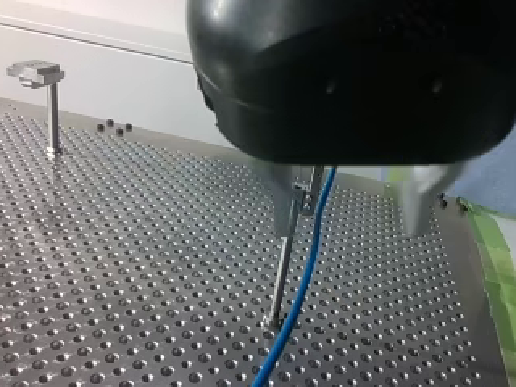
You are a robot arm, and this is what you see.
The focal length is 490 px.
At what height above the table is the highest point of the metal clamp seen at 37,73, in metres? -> Roughly 0.114 metres
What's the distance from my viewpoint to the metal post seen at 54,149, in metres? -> Roughly 0.638 metres
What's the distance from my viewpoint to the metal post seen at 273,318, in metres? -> Roughly 0.406 metres
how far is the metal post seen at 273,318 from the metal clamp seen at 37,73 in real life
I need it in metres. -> Roughly 0.401 metres
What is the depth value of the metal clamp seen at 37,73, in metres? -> Roughly 0.558 metres
